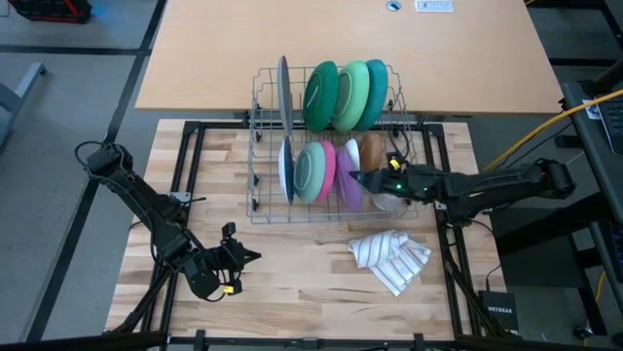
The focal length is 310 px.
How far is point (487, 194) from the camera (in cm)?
85.8
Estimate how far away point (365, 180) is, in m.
0.810
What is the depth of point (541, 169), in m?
0.748
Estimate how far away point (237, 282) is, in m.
0.766
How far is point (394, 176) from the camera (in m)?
0.791
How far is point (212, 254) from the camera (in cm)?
75.9
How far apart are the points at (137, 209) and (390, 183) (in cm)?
59.3
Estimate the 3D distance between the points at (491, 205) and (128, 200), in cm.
90.7
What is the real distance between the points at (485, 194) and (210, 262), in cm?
75.4
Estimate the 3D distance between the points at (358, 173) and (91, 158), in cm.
63.0
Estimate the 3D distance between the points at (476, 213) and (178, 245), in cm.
80.4
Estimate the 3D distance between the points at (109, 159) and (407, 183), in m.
0.703
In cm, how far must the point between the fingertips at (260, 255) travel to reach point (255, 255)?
1.4
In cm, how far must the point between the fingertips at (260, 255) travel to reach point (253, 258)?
2.9
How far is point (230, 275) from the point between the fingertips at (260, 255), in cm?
10.3
